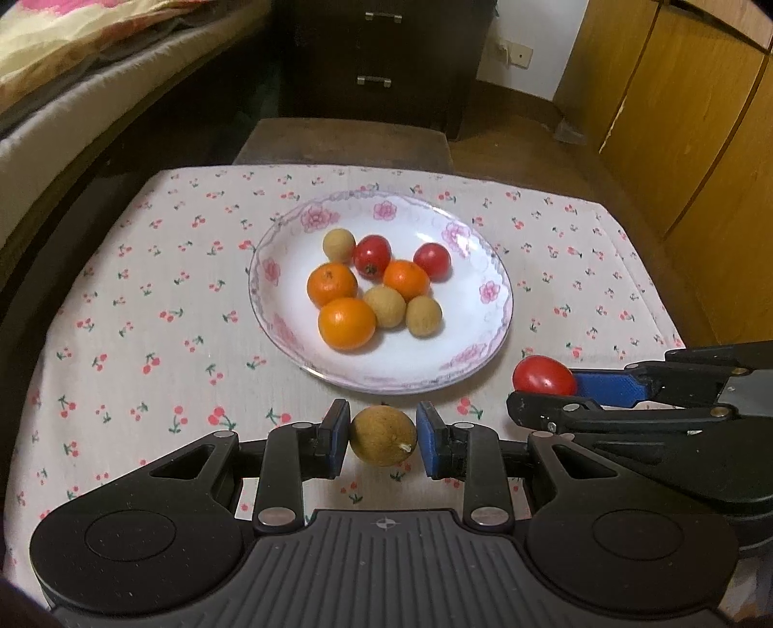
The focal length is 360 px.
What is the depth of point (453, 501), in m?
0.198
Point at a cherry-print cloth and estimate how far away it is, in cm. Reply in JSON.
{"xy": [157, 354], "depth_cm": 21.7}
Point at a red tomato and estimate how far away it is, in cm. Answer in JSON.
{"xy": [537, 374], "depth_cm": 17.2}
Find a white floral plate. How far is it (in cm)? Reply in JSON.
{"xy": [398, 363], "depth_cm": 23.9}
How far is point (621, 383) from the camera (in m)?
0.150
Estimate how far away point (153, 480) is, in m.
0.064
